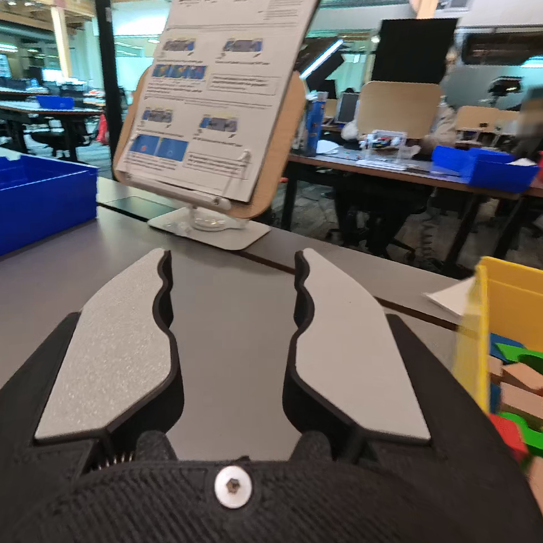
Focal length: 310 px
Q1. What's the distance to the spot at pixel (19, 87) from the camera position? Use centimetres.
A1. 377.7 centimetres

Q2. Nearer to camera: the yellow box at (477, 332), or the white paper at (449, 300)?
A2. the yellow box

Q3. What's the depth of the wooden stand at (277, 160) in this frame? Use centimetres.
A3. 47.3 centimetres

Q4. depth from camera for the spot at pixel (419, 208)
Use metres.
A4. 2.144 metres

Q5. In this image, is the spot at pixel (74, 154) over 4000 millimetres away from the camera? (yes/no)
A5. no

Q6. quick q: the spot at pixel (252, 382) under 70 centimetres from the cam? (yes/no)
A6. yes

